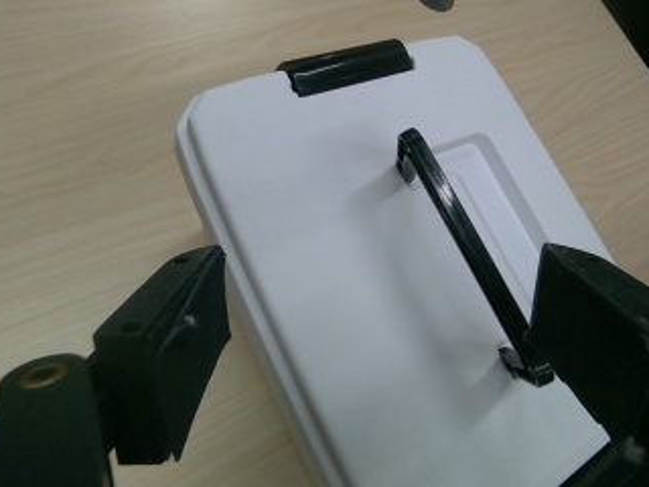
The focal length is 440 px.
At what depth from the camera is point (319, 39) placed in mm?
395

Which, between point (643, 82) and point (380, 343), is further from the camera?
point (643, 82)

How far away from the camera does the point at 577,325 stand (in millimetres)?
83

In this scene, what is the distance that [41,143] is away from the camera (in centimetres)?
30.6

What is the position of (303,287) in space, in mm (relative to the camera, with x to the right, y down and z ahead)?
(-9, 18, 178)

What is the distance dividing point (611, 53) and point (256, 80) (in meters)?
0.508

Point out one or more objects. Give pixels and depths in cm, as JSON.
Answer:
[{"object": "white box", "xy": [343, 274], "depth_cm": 18.3}]

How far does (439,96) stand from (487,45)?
288 millimetres

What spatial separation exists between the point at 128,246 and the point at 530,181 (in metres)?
0.254

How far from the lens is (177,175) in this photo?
1.067 ft

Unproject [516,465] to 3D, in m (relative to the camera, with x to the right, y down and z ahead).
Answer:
(0.079, 0.091, 0.177)

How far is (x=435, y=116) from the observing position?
0.722 ft

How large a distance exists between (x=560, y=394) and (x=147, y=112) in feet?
1.058

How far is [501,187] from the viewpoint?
0.723 feet

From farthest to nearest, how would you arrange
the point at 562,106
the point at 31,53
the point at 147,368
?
the point at 562,106 > the point at 31,53 > the point at 147,368

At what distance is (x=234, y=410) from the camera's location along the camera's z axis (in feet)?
0.932

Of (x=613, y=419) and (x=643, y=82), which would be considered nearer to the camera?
(x=613, y=419)

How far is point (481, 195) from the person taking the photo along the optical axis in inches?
8.52
